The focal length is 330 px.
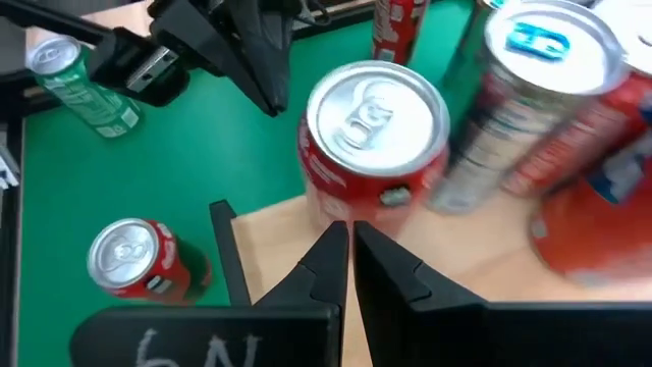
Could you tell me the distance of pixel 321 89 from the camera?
0.140 metres

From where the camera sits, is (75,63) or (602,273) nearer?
(602,273)

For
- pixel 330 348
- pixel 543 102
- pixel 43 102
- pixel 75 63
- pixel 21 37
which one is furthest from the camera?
pixel 21 37

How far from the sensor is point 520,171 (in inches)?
8.43

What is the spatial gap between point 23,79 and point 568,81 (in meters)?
0.634

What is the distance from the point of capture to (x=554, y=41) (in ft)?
0.428

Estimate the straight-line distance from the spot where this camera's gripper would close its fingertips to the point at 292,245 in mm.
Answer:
133

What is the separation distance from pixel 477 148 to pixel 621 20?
0.086 metres

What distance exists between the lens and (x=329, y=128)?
133 millimetres

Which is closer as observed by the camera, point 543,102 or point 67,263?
point 543,102

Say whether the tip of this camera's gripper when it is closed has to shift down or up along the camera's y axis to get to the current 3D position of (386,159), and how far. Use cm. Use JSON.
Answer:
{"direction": "up", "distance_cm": 2.6}

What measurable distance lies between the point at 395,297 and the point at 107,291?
26.8cm

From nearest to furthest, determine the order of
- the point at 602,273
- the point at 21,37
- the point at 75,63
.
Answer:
1. the point at 602,273
2. the point at 75,63
3. the point at 21,37

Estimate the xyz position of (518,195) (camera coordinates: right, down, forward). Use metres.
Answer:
(0.140, 0.011, 0.237)

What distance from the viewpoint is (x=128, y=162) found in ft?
1.407

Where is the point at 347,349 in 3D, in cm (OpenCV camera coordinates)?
(1.5, 10.6, 20.6)

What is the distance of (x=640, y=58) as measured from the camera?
0.461ft

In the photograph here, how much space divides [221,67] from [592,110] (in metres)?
0.184

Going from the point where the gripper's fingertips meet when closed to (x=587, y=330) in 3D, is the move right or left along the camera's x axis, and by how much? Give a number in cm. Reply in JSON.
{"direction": "right", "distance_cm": 1.8}

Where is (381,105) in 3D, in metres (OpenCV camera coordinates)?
(0.024, -0.030, 0.134)

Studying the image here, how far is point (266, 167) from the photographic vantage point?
421 mm

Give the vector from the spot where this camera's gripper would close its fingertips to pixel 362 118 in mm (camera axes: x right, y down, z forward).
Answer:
(5, -43, 22)

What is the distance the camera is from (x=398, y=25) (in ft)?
1.361

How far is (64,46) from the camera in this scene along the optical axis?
34.9cm

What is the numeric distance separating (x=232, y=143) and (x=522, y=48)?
0.366 m

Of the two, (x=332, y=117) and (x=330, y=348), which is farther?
(x=332, y=117)

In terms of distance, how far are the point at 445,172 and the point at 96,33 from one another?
1.460 ft
